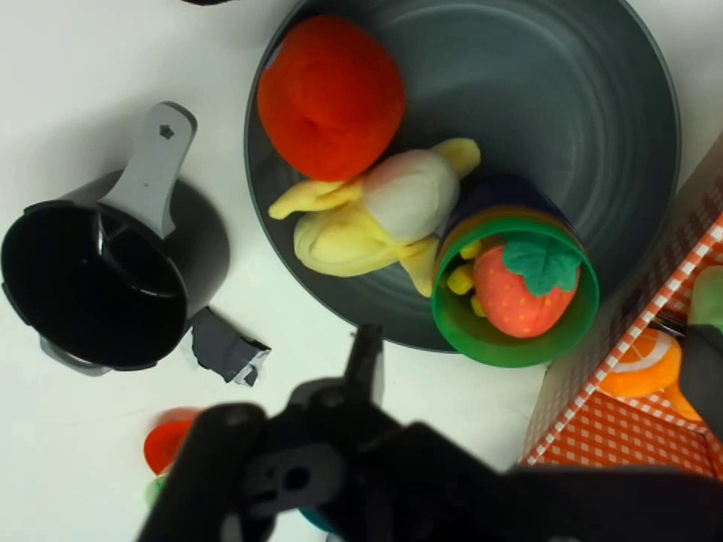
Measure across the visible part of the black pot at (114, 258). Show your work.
Physical size ≈ 13.2 cm
Edge pixels: (36, 330), (201, 197)
Size in the image = √((201 - 36)² + (330 - 197)²) = 212 px
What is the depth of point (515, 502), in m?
0.078
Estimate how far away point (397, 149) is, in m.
0.348
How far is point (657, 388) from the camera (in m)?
0.355
